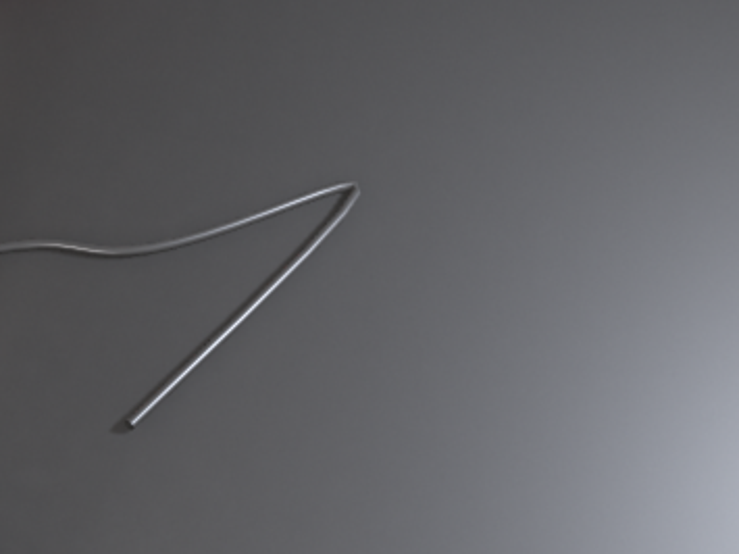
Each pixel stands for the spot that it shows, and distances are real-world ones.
What distance is there between the spot at pixel column 644, row 11 and the spot at pixel column 588, row 523? Use a full sentence.
Answer: The actual distance between the spot at pixel column 644, row 11 and the spot at pixel column 588, row 523 is close to 1.6ft.
The spot at pixel column 13, row 51 from the spot at pixel column 40, row 238, distance? Use a full sentence.
Answer: The spot at pixel column 13, row 51 and the spot at pixel column 40, row 238 sit about 0.6ft from each other.
How far is the spot at pixel column 561, row 457 away from the spot at pixel column 225, row 330? Use a full sentence.
Answer: The actual distance between the spot at pixel column 561, row 457 and the spot at pixel column 225, row 330 is close to 0.7ft.
